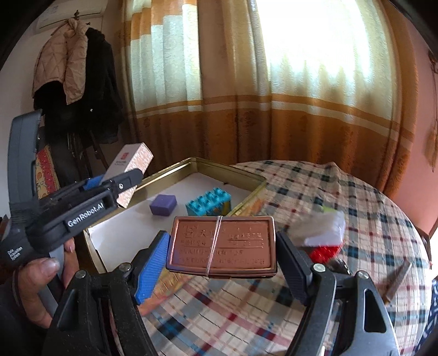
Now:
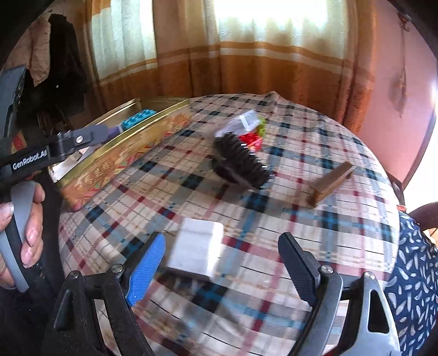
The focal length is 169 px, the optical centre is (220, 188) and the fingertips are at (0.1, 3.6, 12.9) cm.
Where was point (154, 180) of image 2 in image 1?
[242, 292]
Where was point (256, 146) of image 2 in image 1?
[338, 249]
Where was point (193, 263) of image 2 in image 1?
out of view
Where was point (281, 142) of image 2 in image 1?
[354, 238]
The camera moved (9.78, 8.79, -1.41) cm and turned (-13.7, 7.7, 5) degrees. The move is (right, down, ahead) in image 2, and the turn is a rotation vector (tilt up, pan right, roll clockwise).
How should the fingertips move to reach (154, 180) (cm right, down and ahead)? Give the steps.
Same point in image 1: (242, 292)
Lens distortion: too large to triangulate
Depth ≈ 21.1 cm
Right of the camera ≈ -8.8 cm
Down from the camera ≈ -1.1 cm
From the fingertips = (right, down, depth) − fingertips = (-8.8, -1.1, 21.1) − (0.1, 3.6, 12.9) = (-8.9, -4.7, 8.2) cm
Is that point where the fingertips would close? no
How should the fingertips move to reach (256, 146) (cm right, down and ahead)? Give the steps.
Same point in image 1: (338, 249)
Lens distortion: too large to triangulate
Depth ≈ 23.8 cm
Right of the camera ≈ 5.2 cm
Down from the camera ≈ -6.2 cm
From the fingertips = (right, down, depth) − fingertips = (5.2, -6.2, 23.8) − (0.1, 3.6, 12.9) = (5.1, -9.8, 10.9) cm
Is that point where the fingertips would close? no
